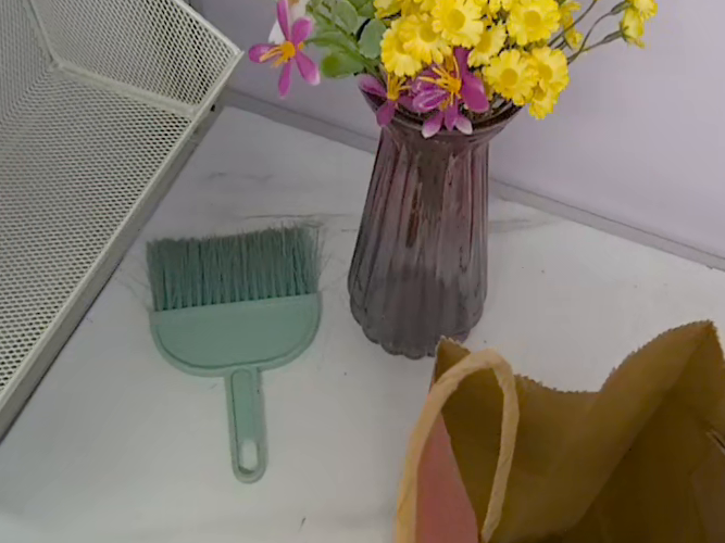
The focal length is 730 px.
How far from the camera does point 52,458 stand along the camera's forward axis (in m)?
0.50

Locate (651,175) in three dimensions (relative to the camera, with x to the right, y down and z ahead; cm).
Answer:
(24.2, -7.3, 59.7)

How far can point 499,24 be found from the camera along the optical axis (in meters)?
0.33

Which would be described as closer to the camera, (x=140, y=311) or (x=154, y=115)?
(x=154, y=115)

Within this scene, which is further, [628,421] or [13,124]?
[13,124]

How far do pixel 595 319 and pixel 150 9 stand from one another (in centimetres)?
36.6

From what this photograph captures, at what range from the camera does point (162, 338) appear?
551 millimetres

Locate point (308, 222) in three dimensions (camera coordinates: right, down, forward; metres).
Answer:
(-0.040, -0.034, 0.619)

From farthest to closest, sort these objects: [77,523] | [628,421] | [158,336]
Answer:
1. [158,336]
2. [77,523]
3. [628,421]

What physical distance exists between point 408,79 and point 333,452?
0.815ft

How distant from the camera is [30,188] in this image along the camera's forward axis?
468 mm

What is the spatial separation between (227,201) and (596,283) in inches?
12.14

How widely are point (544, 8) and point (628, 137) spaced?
11.39 inches

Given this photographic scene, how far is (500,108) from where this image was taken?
38.0 cm

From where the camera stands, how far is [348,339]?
0.56 metres

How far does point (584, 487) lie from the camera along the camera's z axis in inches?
13.38

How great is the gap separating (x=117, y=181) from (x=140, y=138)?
1.32 inches

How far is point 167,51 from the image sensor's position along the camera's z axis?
1.536 feet

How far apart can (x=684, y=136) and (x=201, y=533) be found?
44.6 cm

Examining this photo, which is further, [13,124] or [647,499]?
[13,124]

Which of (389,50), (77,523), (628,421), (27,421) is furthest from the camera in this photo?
(27,421)

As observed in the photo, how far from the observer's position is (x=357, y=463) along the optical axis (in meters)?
0.50

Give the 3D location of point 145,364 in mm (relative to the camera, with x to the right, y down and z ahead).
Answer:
(-151, 66, 544)
